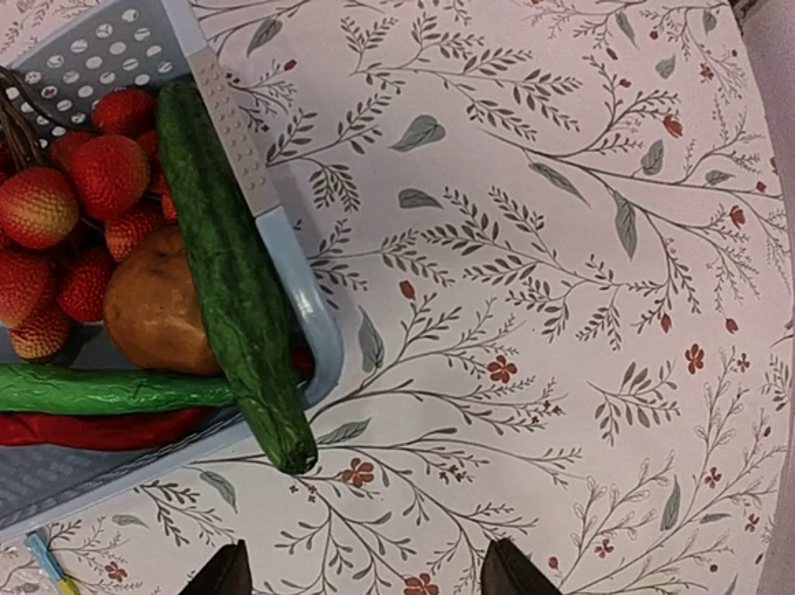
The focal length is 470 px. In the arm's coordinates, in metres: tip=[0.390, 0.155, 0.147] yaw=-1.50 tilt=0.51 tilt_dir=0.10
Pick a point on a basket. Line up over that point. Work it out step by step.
Basket: at (303, 294)
Going straight down, the gripper lands at: (368, 449)
Offset right in the picture ≈ -0.019 m
Offset up in the picture ≈ 0.067 m
Picture right, in the arm's axes = (cos(yaw), sin(yaw)) = (cos(-1.50), sin(-1.50)) = (0.071, -0.997)
Picture up, in the arm's axes = (-sin(yaw), cos(yaw)) = (0.997, 0.071)
Move = offset right · picture right + offset up · picture up = -0.019 · (0.071, -0.997) + 0.067 · (0.997, 0.071) = (0.065, 0.024) m
Target = tip + move = (0.390, 0.155) + (0.065, 0.024) = (0.455, 0.179) m
Distance to move = √(0.065² + 0.024²) = 0.069 m
Lined up before moving (within 0.02 m)? 0.069 ≥ 0.02, so no
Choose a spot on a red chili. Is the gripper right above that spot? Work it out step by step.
Red chili: at (69, 427)
Going straight down, the gripper lands at: (368, 449)
Offset right in the picture ≈ -0.157 m
Offset up in the picture ≈ 0.011 m
Picture right, in the arm's axes = (cos(yaw), sin(yaw)) = (cos(-1.50), sin(-1.50)) = (0.071, -0.997)
Picture up, in the arm's axes = (-sin(yaw), cos(yaw)) = (0.997, 0.071)
Move = offset right · picture right + offset up · picture up = -0.157 · (0.071, -0.997) + 0.011 · (0.997, 0.071) = (0.000, 0.157) m
Target = tip + move = (0.390, 0.155) + (0.000, 0.157) = (0.390, 0.312) m
Distance to move = √(0.000² + 0.157²) = 0.157 m
Lined up (within 0.02 m)? 0.157 ≥ 0.02, so no
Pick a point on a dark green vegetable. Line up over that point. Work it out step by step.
Dark green vegetable: at (233, 275)
Going straight down, the gripper lands at: (368, 449)
Offset right in the picture ≈ -0.041 m
Offset up in the picture ≈ 0.073 m
Picture right, in the arm's axes = (cos(yaw), sin(yaw)) = (cos(-1.50), sin(-1.50)) = (0.071, -0.997)
Picture up, in the arm's axes = (-sin(yaw), cos(yaw)) = (0.997, 0.071)
Move = offset right · picture right + offset up · picture up = -0.041 · (0.071, -0.997) + 0.073 · (0.997, 0.071) = (0.070, 0.046) m
Target = tip + move = (0.390, 0.155) + (0.070, 0.046) = (0.460, 0.201) m
Distance to move = √(0.070² + 0.046²) = 0.084 m
Lined up before moving (within 0.02 m)? 0.084 ≥ 0.02, so no
